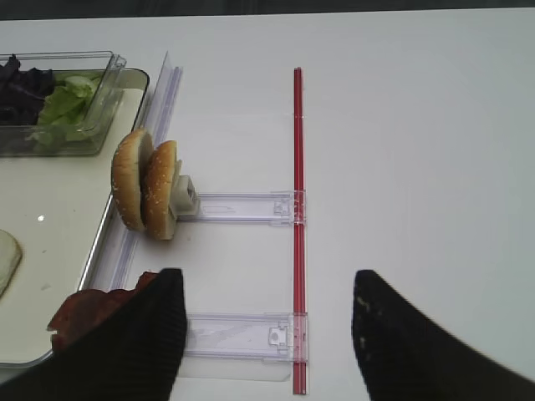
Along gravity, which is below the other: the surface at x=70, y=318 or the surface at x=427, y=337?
The surface at x=70, y=318.

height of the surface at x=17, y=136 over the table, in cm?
Around 3.4 centimetres.

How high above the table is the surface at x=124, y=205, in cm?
Around 6.8 centimetres.

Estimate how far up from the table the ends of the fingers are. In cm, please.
Around 22.9 centimetres.

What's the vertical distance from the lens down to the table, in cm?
Around 34.1 centimetres.

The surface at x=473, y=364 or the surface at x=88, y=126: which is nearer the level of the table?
The surface at x=88, y=126.

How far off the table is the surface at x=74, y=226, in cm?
Around 0.0 centimetres.

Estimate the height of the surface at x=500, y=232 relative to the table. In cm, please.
Around 0.0 centimetres.

